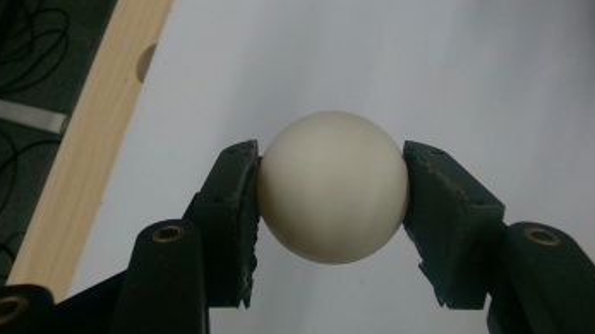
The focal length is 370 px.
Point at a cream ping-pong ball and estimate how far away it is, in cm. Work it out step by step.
Location: (331, 173)
Edges: (258, 187), (407, 187)
Apparent size = 407 - 258 = 149 px
True size: about 3.3 cm
Distance = focal length * true size / apparent size = 370 * 3.3 / 149 = 8.2 cm
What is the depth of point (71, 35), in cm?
136.6
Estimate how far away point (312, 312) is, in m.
0.270
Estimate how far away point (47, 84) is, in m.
1.333
